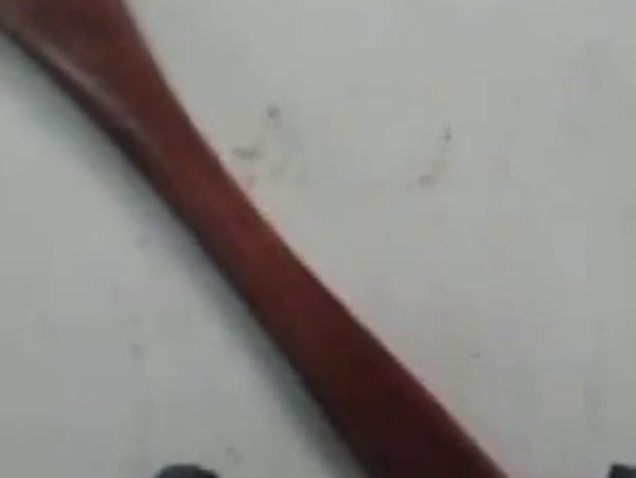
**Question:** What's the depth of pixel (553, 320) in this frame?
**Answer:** 132 mm

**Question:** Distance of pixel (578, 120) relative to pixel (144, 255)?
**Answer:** 56 mm

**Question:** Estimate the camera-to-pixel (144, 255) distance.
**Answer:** 130 mm

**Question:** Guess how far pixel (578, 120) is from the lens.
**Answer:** 123 mm

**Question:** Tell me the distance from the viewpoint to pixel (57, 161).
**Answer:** 126 mm

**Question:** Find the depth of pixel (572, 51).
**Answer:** 120 mm

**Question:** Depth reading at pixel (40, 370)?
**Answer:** 136 mm

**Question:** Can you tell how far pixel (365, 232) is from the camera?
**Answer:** 128 mm

